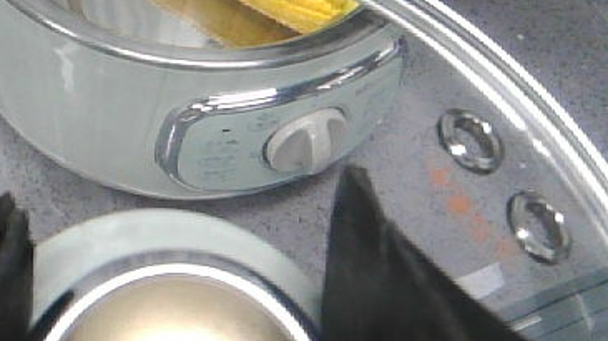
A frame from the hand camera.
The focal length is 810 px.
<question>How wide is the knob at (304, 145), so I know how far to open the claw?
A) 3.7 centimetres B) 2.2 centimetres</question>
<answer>A</answer>
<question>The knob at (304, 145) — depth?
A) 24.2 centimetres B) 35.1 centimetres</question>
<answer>B</answer>
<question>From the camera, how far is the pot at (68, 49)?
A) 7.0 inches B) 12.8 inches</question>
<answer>B</answer>
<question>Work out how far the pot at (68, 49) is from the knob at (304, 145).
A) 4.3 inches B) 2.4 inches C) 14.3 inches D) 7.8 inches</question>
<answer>A</answer>
